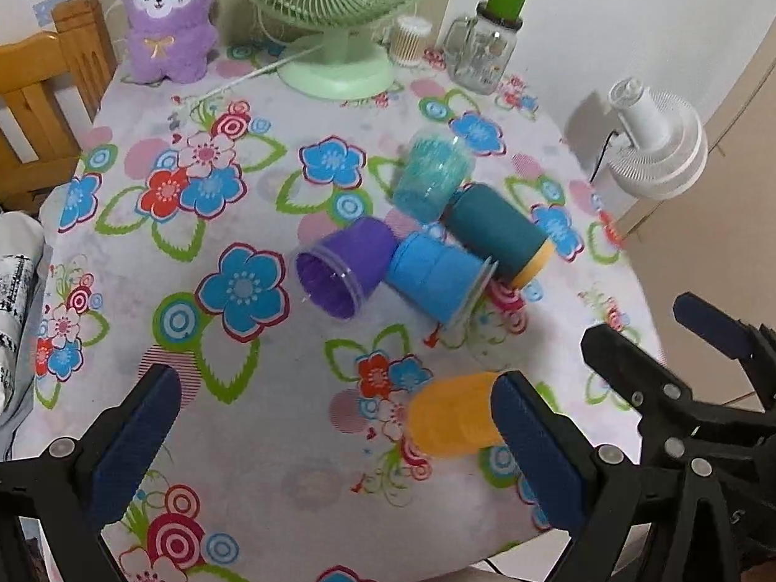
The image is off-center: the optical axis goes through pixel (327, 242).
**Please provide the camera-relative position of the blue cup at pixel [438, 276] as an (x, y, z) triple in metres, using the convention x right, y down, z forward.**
0.087, 0.014, 0.307

